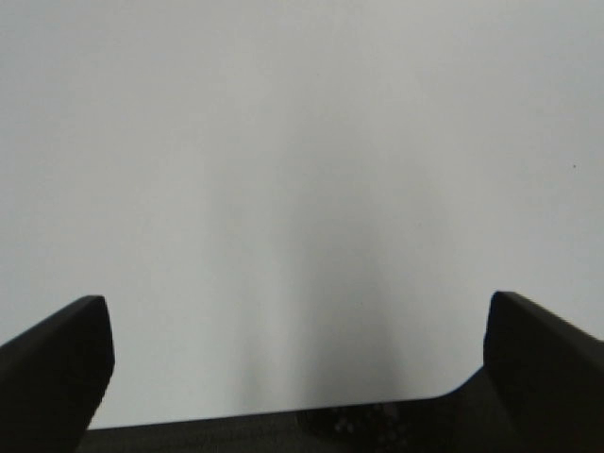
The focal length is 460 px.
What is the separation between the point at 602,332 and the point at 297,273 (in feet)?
0.670

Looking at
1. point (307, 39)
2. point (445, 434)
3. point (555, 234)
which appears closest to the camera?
point (445, 434)

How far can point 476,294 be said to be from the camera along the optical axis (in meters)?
0.318

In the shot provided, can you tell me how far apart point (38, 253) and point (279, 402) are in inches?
7.78

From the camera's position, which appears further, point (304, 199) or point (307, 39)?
point (307, 39)

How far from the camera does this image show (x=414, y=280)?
32.1 cm

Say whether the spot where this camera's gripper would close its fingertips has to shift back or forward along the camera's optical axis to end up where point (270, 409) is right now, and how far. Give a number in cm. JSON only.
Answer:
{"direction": "forward", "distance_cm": 17.4}

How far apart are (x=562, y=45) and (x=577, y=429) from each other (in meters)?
0.383

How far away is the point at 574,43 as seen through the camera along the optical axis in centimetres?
38.6

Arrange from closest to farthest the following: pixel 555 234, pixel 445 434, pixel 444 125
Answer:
1. pixel 445 434
2. pixel 555 234
3. pixel 444 125

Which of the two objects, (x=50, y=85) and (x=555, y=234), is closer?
(x=555, y=234)

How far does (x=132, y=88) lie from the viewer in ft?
1.239

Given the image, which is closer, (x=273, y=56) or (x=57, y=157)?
(x=57, y=157)

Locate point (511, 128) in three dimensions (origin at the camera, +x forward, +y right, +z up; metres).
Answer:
(0.361, 0.163, 0.059)

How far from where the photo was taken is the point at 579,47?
1.264 ft

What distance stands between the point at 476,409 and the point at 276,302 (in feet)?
0.465

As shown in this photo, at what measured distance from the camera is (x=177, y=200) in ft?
1.129

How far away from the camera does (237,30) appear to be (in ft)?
1.297

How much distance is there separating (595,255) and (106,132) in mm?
369

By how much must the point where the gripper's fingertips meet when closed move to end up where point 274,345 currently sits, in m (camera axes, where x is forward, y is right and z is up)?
(0.187, -0.017, -0.060)

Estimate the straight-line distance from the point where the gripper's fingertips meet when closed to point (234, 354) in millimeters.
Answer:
201

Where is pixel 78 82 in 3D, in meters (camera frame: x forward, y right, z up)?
(0.380, -0.179, 0.100)

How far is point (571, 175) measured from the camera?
347 millimetres

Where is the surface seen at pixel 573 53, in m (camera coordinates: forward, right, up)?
(0.383, 0.223, 0.125)

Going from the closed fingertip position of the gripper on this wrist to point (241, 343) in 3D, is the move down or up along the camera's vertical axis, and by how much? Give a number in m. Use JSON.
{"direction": "down", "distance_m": 0.059}

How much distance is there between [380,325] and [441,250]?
0.068 m

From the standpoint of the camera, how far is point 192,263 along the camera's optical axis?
0.328 m
